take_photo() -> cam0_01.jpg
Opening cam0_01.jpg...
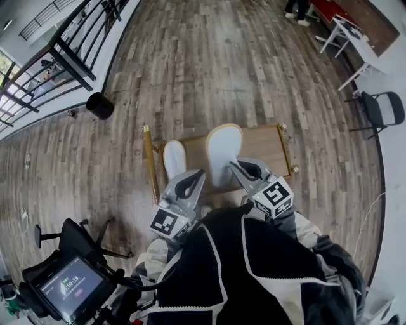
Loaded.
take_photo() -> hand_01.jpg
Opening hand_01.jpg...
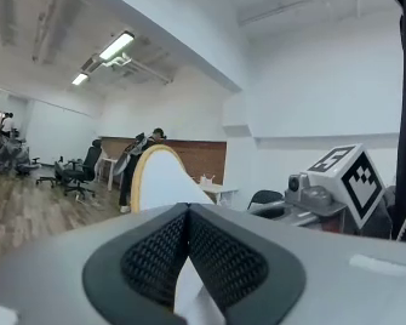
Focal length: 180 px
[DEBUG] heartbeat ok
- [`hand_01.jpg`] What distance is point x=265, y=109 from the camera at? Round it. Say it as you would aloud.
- two hundred forty centimetres
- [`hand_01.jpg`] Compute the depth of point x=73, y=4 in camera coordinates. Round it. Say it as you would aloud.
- one hundred ninety-three centimetres
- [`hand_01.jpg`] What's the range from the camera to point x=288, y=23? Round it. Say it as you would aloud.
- two hundred four centimetres
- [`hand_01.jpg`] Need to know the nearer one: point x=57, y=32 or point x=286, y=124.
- point x=286, y=124
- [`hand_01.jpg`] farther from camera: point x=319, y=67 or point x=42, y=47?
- point x=42, y=47
